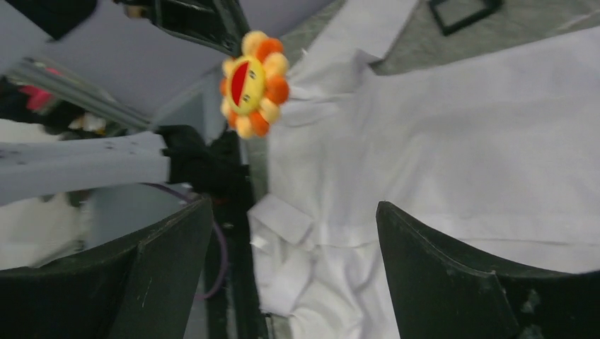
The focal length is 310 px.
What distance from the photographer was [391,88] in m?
0.452

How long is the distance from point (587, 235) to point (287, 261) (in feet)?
1.107

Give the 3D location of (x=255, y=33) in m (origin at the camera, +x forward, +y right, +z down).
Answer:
(0.202, -0.033, -0.089)

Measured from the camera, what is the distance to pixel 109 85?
68.4cm

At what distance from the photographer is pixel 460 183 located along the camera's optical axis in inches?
14.40

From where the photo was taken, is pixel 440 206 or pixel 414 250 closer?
pixel 414 250

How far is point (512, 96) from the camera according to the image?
363 mm

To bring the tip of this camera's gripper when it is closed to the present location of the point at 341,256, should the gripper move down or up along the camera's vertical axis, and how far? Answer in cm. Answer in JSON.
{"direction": "down", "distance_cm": 9.2}

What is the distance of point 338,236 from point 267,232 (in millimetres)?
121

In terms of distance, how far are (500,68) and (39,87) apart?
31.31 inches

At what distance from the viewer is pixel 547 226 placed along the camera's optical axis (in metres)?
0.312

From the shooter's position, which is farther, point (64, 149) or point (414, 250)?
point (64, 149)

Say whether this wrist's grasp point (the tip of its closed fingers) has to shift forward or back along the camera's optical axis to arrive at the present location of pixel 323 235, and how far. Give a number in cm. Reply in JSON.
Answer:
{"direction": "forward", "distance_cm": 25.2}

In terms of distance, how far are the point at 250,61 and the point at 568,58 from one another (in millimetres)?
373

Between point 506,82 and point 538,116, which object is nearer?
point 538,116

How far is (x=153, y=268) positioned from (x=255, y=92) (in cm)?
13.3

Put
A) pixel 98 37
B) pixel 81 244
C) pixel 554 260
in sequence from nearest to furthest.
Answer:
pixel 554 260
pixel 98 37
pixel 81 244

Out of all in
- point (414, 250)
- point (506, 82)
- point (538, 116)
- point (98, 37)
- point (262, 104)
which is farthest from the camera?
point (98, 37)

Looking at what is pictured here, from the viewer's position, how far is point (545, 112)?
342mm

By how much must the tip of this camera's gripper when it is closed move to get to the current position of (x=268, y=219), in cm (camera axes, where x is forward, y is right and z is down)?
(32.0, -5.1, 6.1)

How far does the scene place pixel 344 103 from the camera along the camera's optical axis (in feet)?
1.576

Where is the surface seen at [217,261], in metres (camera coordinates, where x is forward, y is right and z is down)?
(0.514, -0.148, 0.157)

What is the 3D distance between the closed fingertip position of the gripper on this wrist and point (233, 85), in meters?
0.107

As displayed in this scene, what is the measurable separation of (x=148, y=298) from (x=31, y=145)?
1.290 ft

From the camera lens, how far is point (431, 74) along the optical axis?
42.8 centimetres

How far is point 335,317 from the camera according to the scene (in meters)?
0.378

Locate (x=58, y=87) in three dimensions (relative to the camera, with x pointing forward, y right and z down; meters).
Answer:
(0.610, -0.497, -0.161)
